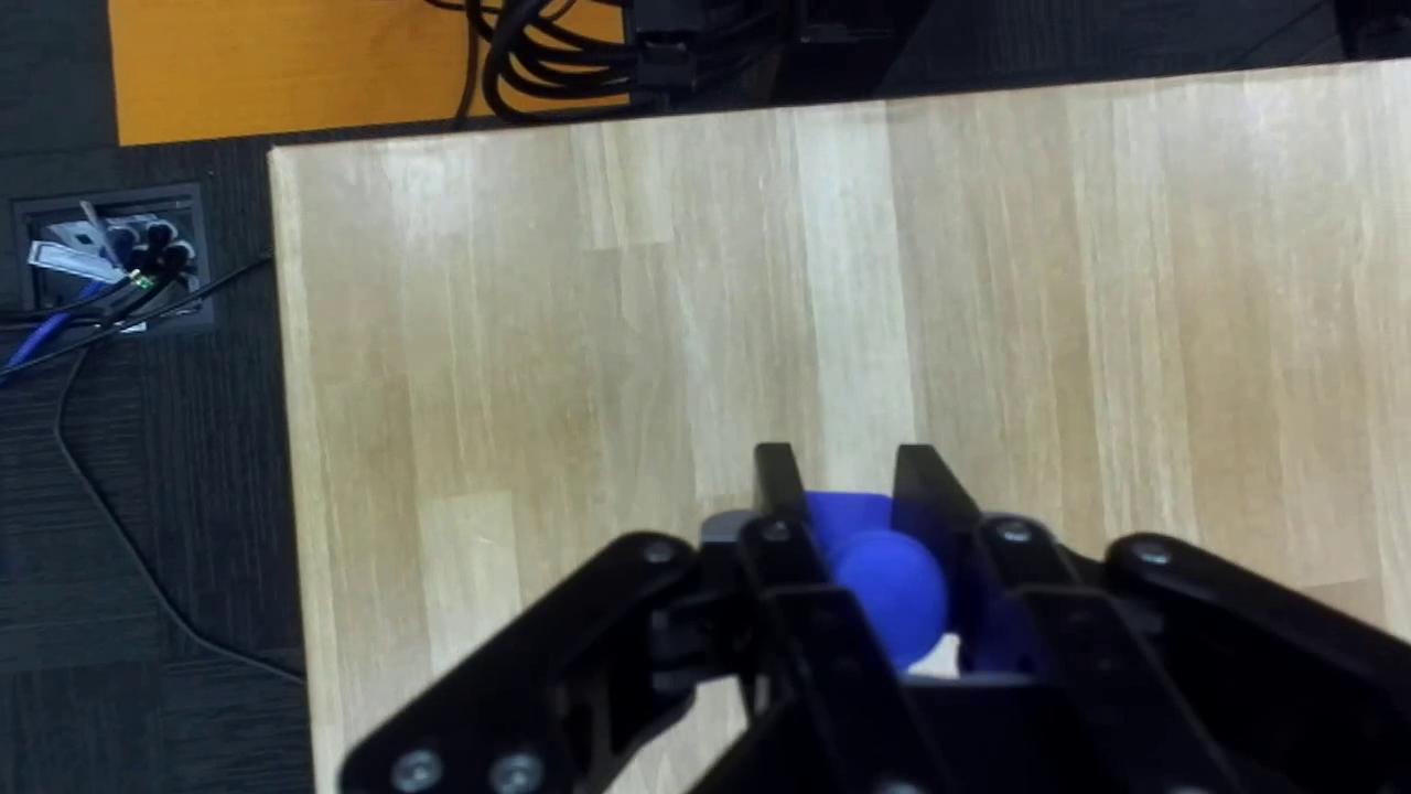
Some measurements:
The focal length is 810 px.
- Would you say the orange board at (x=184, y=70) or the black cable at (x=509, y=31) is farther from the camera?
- the orange board
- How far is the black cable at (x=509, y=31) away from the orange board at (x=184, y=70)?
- 0.971 meters
